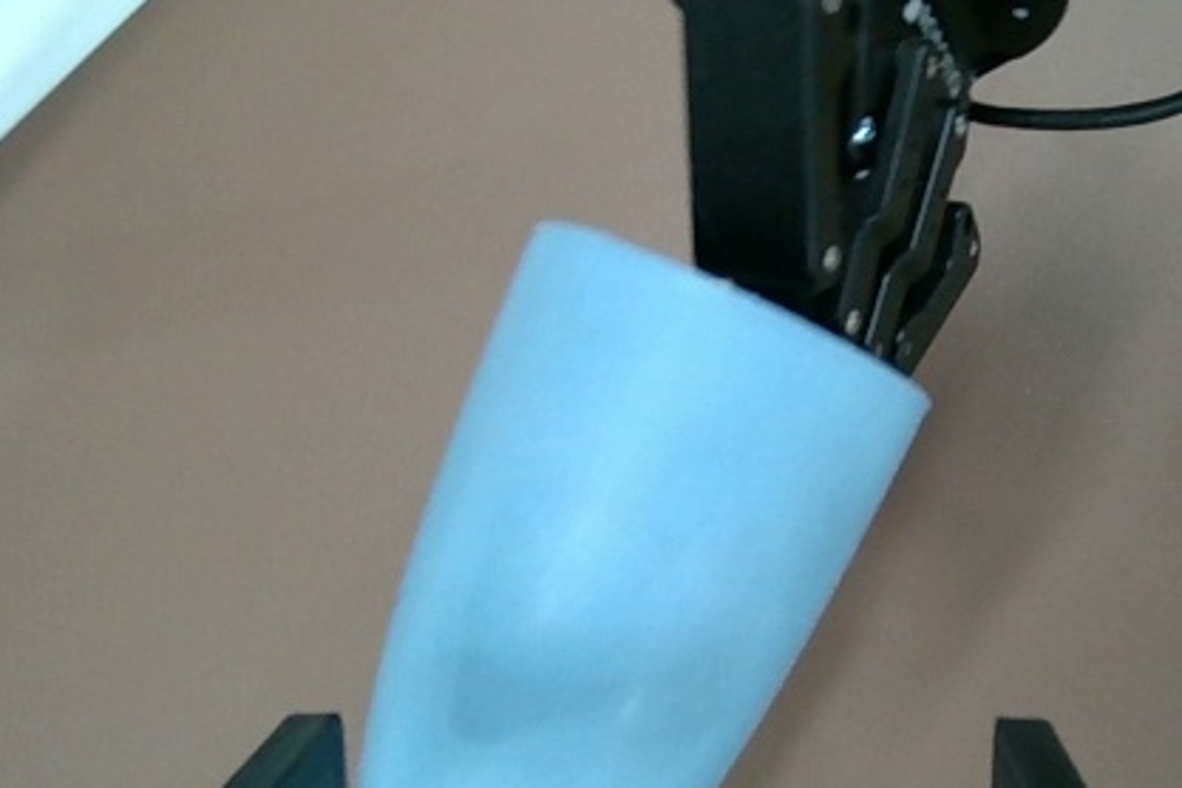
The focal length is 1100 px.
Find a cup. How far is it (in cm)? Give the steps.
Location: (627, 585)
Edge pixels: (426, 510), (781, 688)
Size in pixels = sqrt((781 - 426)**2 + (688 - 510)**2) = 397 px
Physical size ~ 8.1 cm
Distance = focal length * physical size / size in pixels = 1100 * 8.1 / 397 = 22.4 cm
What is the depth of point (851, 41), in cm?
22.5
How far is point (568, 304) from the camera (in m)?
0.21
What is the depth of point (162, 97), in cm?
57.3
